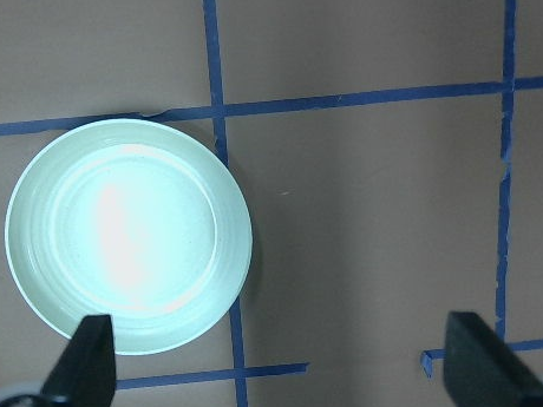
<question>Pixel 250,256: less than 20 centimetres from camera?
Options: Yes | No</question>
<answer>No</answer>
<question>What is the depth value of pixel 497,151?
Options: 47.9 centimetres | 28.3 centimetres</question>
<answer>47.9 centimetres</answer>
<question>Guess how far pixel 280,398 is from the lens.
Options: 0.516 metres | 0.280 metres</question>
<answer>0.516 metres</answer>
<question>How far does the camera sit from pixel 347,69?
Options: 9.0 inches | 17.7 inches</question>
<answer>17.7 inches</answer>
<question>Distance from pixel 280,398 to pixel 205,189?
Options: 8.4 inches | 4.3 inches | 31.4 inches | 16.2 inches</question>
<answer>8.4 inches</answer>
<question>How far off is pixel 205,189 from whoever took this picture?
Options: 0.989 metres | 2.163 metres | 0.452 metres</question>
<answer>0.452 metres</answer>
